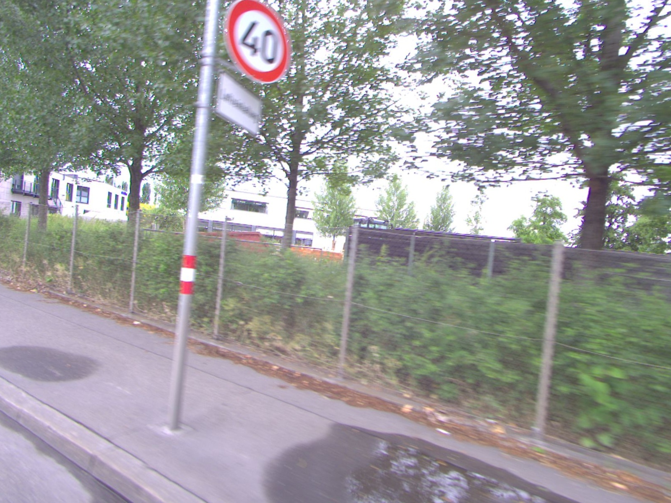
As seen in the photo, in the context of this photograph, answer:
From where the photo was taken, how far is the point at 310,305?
17.2 ft

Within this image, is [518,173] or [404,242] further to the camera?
[404,242]

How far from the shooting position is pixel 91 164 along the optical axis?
993 cm

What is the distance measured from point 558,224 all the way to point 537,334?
198ft

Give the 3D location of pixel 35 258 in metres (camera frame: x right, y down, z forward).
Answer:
(-5.86, 0.15, 8.54)

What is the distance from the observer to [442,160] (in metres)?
4.46

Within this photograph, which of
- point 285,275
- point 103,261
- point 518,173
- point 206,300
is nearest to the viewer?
point 285,275

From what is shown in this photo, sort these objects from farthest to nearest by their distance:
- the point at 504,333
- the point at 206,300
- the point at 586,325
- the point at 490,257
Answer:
the point at 490,257 → the point at 206,300 → the point at 504,333 → the point at 586,325

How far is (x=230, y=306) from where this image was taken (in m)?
5.45

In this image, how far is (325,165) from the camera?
8366mm

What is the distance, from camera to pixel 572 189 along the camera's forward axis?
744 cm

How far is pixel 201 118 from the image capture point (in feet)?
9.92

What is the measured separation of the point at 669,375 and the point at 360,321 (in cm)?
287

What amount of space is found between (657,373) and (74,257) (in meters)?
8.83

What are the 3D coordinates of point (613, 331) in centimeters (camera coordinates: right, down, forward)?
(212, 58, 300)

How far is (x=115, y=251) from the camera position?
7.32 metres

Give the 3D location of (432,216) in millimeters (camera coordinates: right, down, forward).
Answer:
(11263, -3832, 47253)

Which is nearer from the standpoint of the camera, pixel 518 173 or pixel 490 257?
pixel 518 173

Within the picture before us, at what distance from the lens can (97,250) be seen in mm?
7817

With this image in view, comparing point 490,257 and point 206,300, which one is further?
point 490,257

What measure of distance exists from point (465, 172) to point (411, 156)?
75cm

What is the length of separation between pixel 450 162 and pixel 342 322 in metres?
2.19

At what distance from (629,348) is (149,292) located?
6.18 metres
